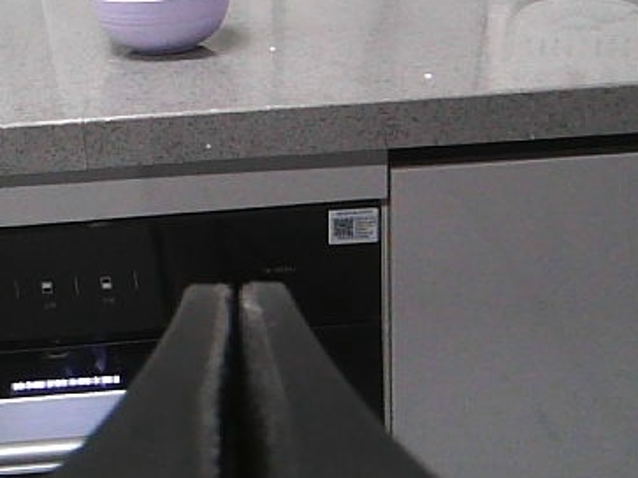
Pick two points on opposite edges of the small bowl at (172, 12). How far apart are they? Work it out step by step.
True size ≈ 11.3 cm
Opposite edges: (97, 17), (225, 9)
Apparent size = sqrt((225 - 97)^2 + (17 - 9)^2) = 128 px
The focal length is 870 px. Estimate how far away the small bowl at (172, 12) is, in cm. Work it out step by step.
Depth = focal length * true size / apparent size = 870 * 11.3 / 128 = 76.8 cm
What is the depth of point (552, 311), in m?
0.715
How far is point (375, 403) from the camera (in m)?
0.747
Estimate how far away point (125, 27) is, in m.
0.757
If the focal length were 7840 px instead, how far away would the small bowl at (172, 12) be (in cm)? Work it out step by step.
Depth = focal length * true size / apparent size = 7840 * 11.3 / 128 = 692.1 cm
